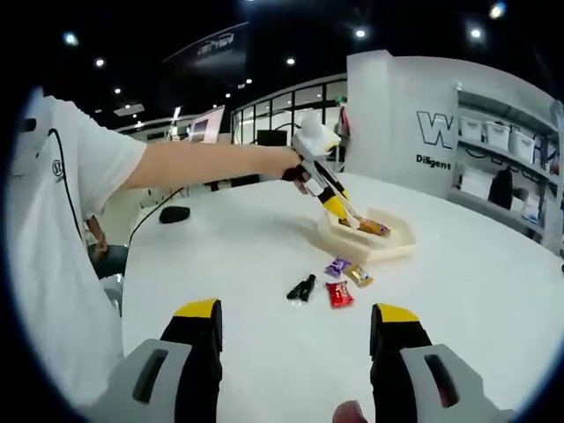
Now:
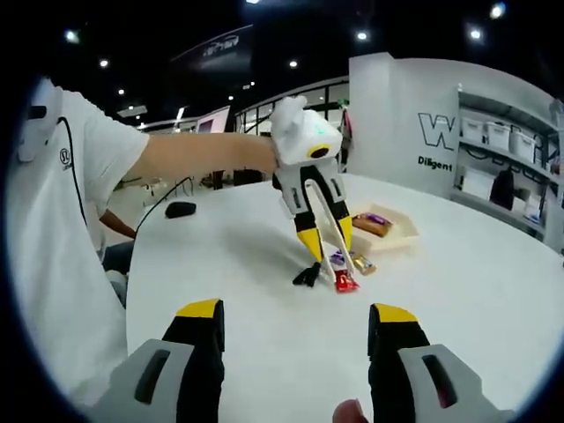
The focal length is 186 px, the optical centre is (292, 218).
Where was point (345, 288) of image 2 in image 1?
[340, 303]
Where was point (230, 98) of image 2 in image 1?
[227, 95]
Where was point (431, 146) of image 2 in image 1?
[429, 145]
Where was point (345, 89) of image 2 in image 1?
[343, 87]
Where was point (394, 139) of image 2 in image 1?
[392, 137]
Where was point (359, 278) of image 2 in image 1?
[354, 290]
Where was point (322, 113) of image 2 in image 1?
[320, 110]
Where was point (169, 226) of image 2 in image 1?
[164, 232]
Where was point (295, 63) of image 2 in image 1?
[293, 61]
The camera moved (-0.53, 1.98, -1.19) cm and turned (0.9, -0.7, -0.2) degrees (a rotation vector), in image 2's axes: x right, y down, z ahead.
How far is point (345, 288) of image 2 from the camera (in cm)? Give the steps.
Match in image 1: (340, 303)
Lens distortion: too large to triangulate
Depth by eye ≈ 21.4 cm
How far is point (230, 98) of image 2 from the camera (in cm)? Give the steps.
Match in image 1: (227, 95)
Lens distortion: too large to triangulate
Depth by eye ≈ 409.6 cm
